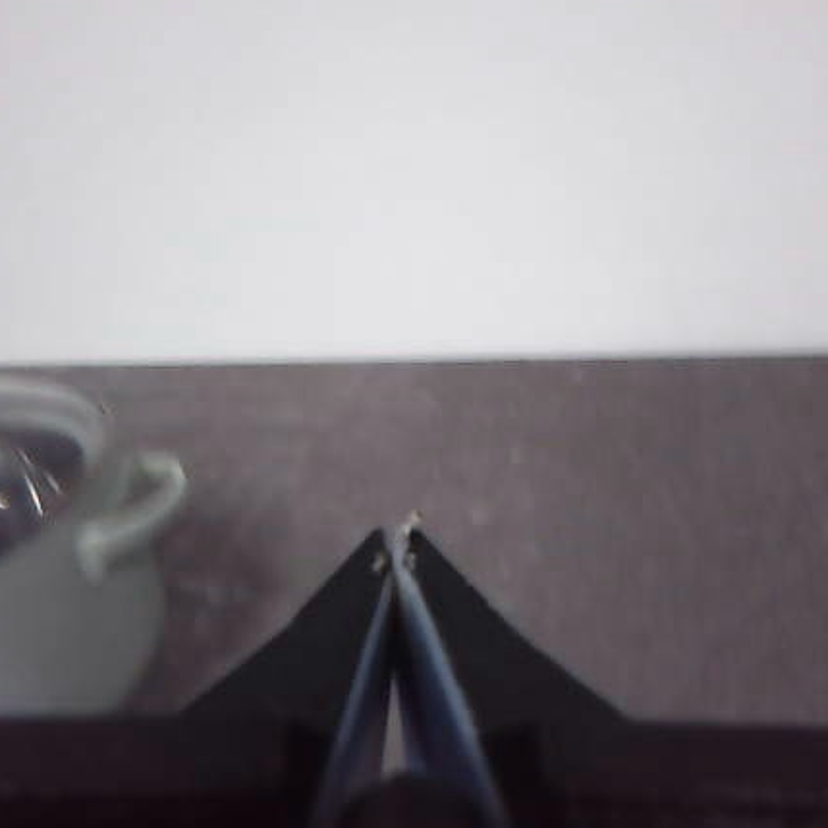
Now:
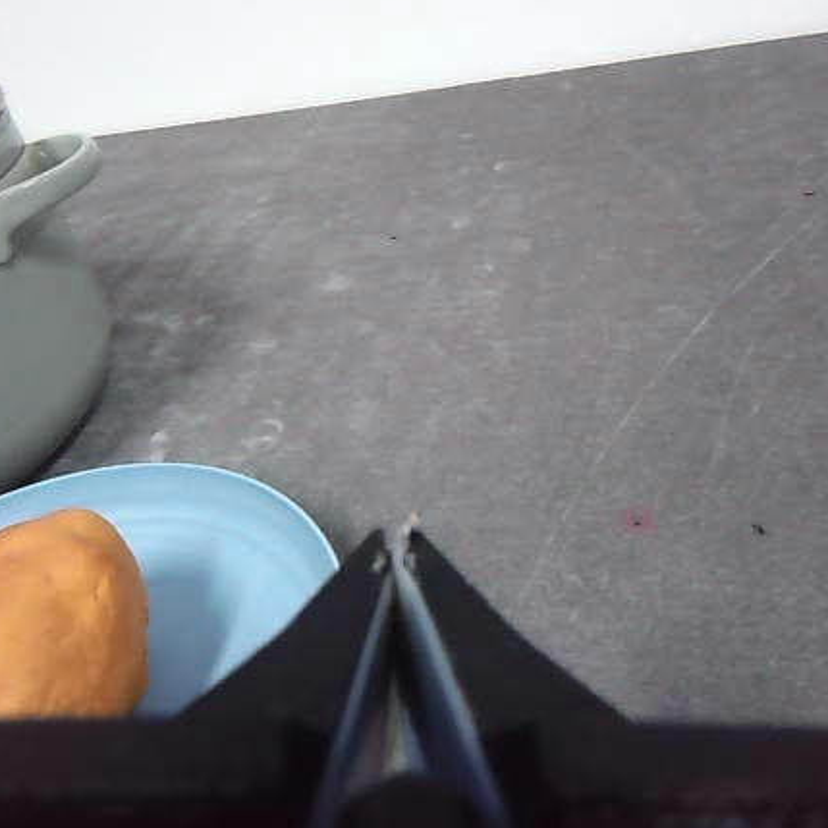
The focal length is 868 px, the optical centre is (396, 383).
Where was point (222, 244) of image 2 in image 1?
[263, 508]
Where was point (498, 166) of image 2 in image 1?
[514, 454]
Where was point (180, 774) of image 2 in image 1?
on the gripper
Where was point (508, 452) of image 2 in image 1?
hidden
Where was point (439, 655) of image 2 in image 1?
on the gripper
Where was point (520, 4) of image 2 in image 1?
[540, 299]
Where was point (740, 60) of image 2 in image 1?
[731, 371]
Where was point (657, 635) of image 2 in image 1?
out of view
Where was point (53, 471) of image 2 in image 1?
hidden
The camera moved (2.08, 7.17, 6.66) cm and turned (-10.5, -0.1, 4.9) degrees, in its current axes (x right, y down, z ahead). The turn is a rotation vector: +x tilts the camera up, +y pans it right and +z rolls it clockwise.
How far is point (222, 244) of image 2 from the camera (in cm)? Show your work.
Match in image 1: (263, 508)
Lens distortion: small
Without the rotation = (263, 508) rotated by (10.5, 0.1, -4.9) degrees = (270, 359)
Parallax in y = 359 - 244 = 115 px
Pixels from centre = 359 - 383 = -24 px
Depth = (focal length * move down - pixels from centre * move ahead) / parallax = (868 * 7.17 - (-24) * 6.66) / 115 = (6223.56 - (-159.84)) / 115 = 6383.4 / 115 = 55.5 cm
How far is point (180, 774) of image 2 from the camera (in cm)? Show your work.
Match in image 1: it moves with the camera, so can't triangulate
Estimated depth ≈ 5.3 cm
